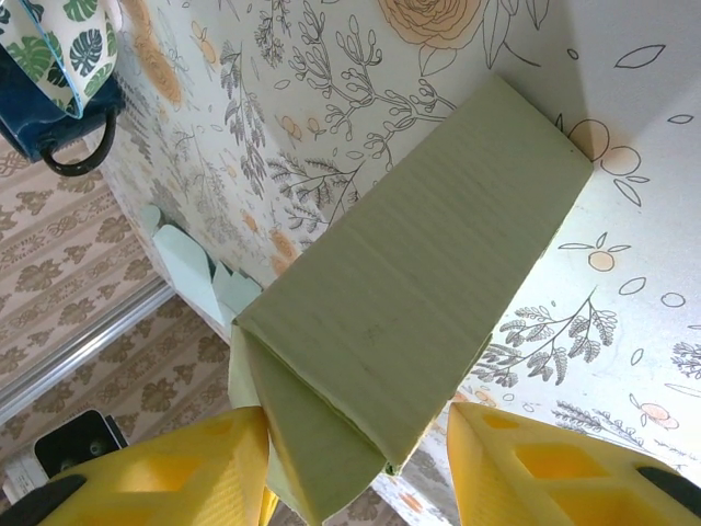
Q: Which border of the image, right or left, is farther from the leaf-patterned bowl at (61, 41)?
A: Right.
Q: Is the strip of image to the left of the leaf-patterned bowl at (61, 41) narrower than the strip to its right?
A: Yes.
